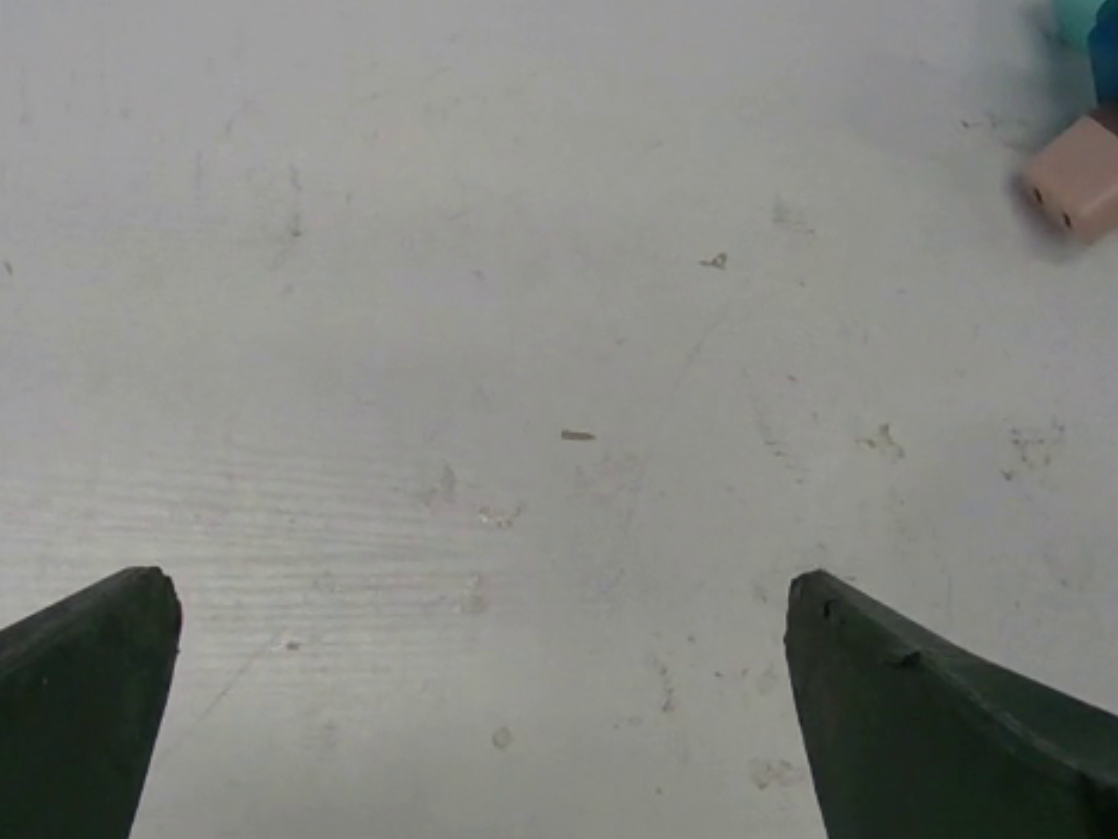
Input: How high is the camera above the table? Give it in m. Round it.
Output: Roughly 0.35 metres
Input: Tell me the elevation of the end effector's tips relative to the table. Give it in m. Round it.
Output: Roughly 0.21 metres
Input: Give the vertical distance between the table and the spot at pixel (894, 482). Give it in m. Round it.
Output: Roughly 0.00 metres
